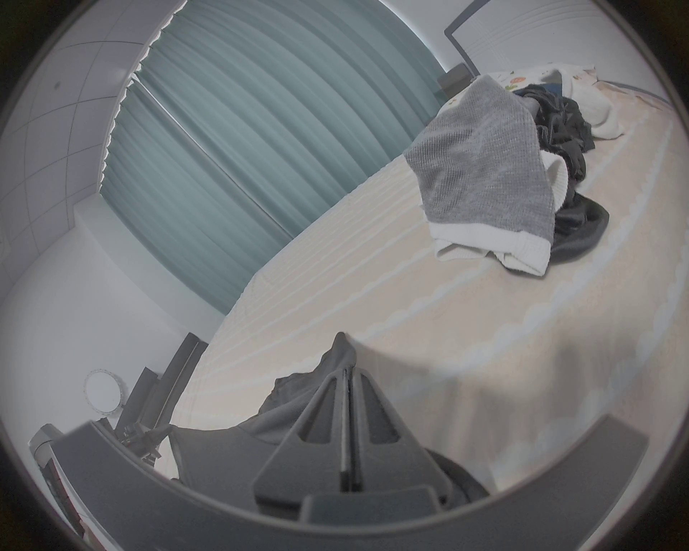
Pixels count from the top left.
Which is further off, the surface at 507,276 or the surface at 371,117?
The surface at 371,117
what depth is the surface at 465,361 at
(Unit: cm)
12 cm
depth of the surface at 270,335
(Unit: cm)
41 cm
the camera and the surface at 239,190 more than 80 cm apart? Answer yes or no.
Yes
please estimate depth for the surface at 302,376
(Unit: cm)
22 cm
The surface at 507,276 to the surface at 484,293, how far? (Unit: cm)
3 cm
